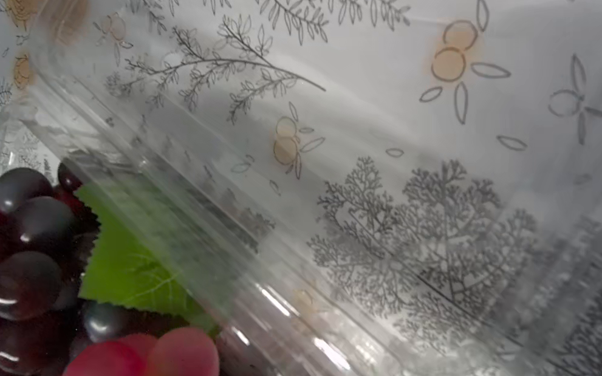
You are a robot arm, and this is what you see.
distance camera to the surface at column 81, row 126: 20.9 centimetres
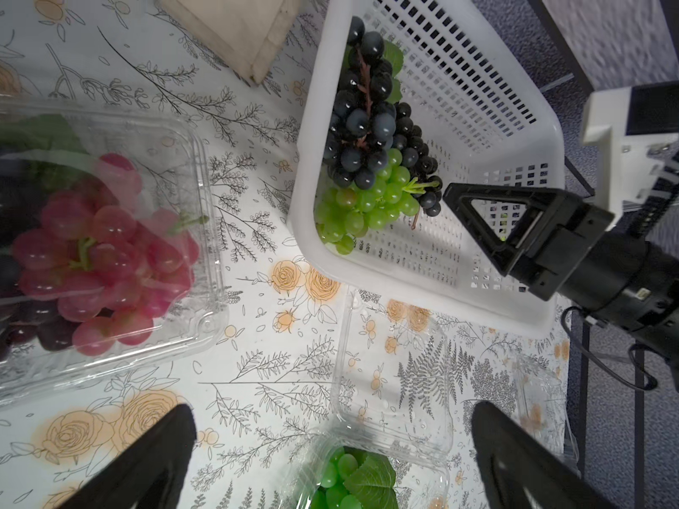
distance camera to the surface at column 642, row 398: 57.5 centimetres
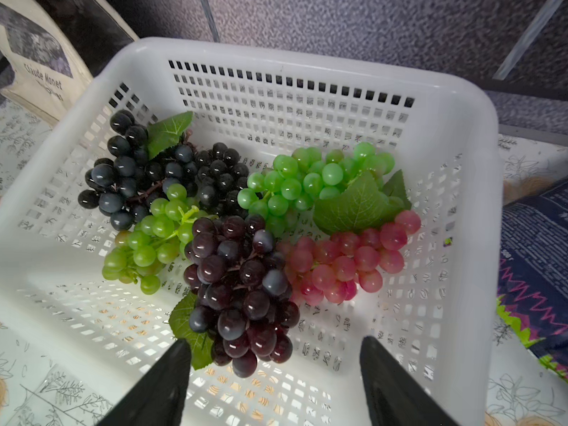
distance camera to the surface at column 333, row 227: 22.4 centimetres
